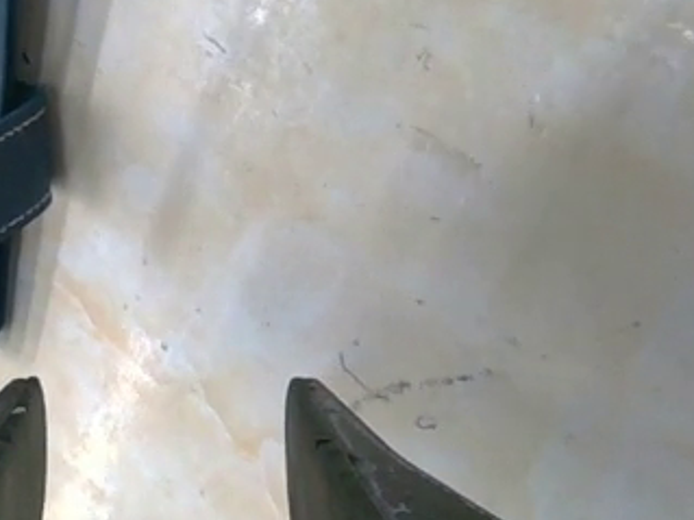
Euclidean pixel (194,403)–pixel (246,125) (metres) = 0.060
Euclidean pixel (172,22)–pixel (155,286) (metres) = 0.053
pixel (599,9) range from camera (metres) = 0.140
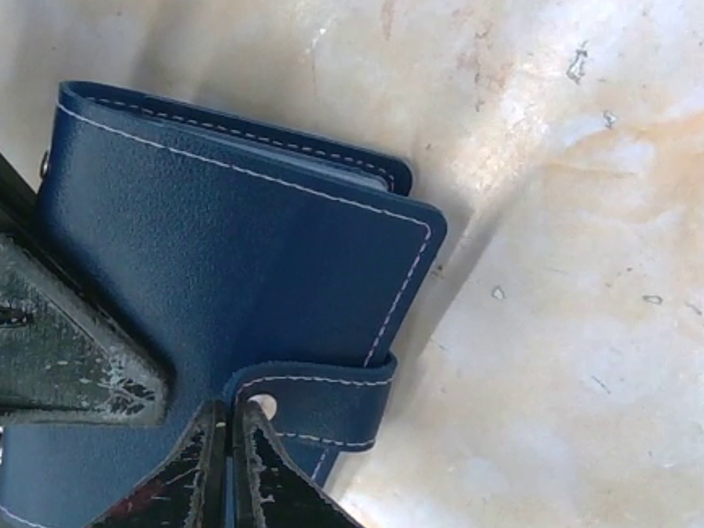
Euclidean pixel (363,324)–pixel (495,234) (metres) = 0.033
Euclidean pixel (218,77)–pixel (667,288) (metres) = 0.106
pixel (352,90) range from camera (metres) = 0.157
